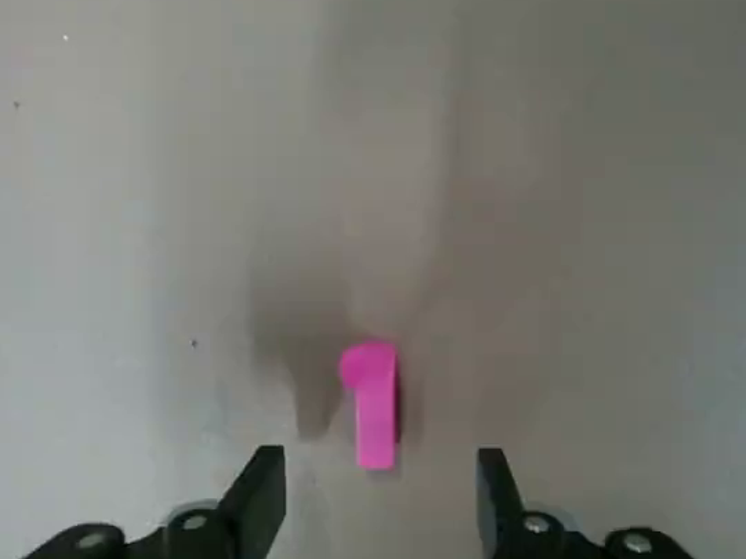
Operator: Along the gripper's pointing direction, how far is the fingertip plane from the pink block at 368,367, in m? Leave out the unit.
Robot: 0.007
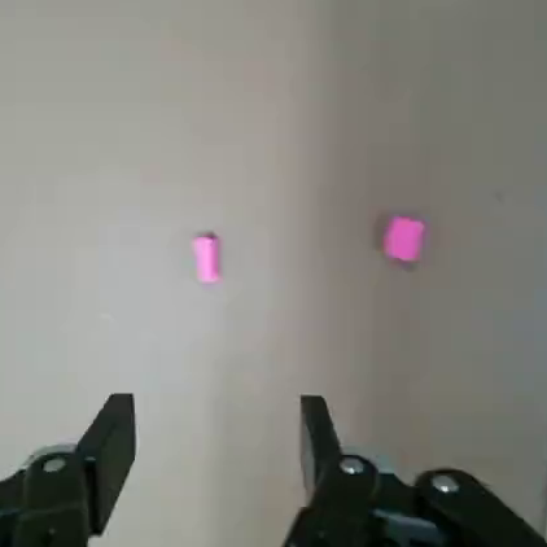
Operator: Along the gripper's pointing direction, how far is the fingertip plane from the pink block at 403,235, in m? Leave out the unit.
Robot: 0.260
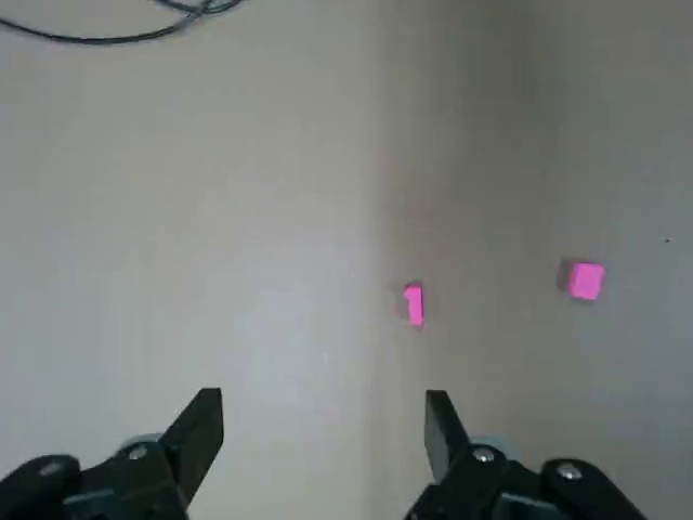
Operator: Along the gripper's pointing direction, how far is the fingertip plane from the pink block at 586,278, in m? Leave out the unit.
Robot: 0.245
